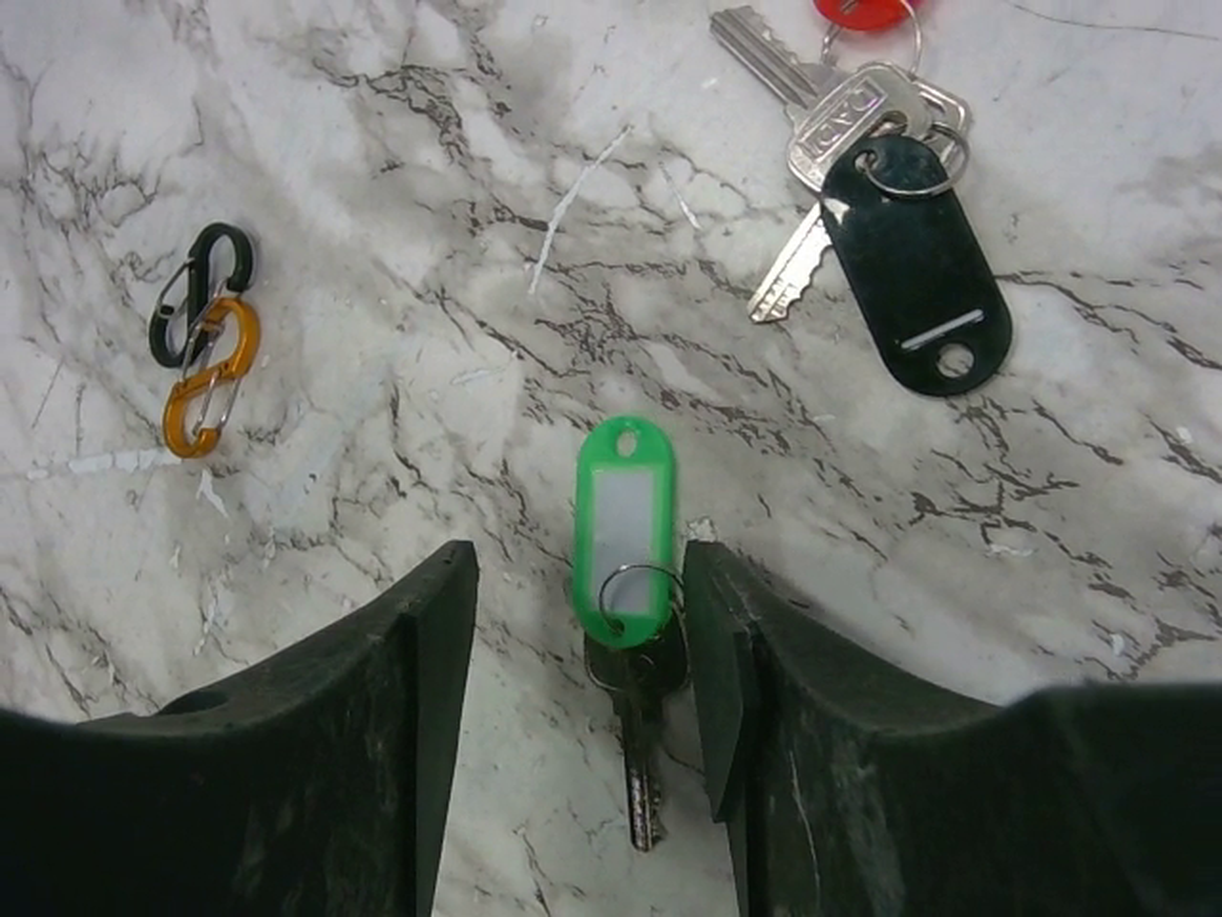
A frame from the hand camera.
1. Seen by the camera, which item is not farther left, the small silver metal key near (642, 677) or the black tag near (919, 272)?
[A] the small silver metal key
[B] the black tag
[B] the black tag
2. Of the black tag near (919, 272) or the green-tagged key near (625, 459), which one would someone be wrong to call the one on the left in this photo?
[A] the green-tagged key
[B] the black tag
[B] the black tag
